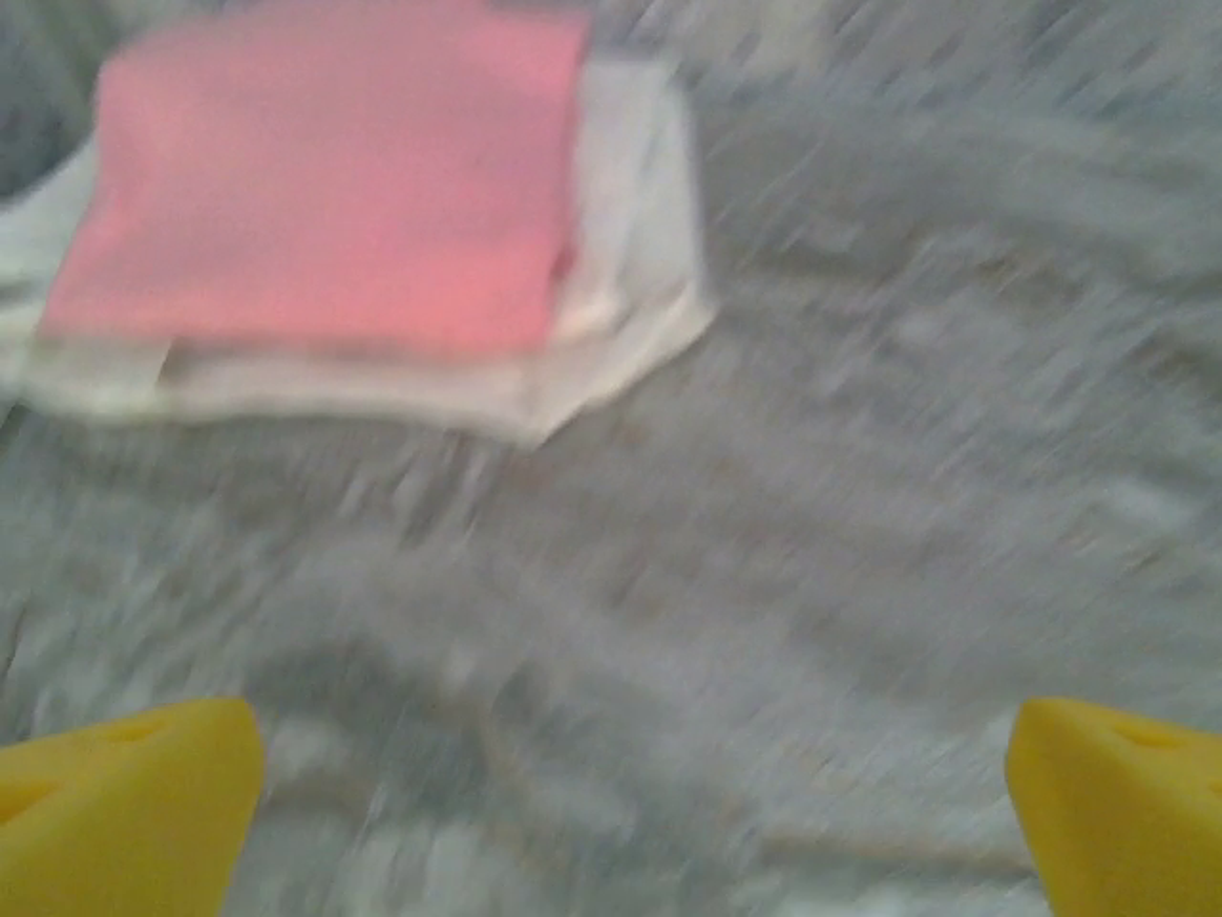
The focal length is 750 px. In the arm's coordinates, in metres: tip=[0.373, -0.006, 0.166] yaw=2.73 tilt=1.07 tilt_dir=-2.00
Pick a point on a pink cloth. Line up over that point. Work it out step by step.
Pink cloth: pixel (333, 172)
Where the gripper would land: (618, 884)
Offset right in the picture ≈ -0.117 m
Offset up in the picture ≈ 0.240 m
Picture right, in the arm's axes = (cos(yaw), sin(yaw)) = (cos(2.73), sin(2.73)) = (-0.916, 0.400)
Picture up, in the arm's axes = (-sin(yaw), cos(yaw)) = (-0.400, -0.916)
Move = offset right × picture right + offset up × picture up = -0.117 × (-0.916, 0.400) + 0.240 × (-0.400, -0.916) = (0.011, -0.267) m
Target = tip + move = (0.373, -0.006) + (0.011, -0.267) = (0.384, -0.273) m
Length of the move = √(0.011² + (-0.267)²) = 0.267 m
Lined up before moving (within 0.02 m)? 0.267 ≥ 0.02, so no
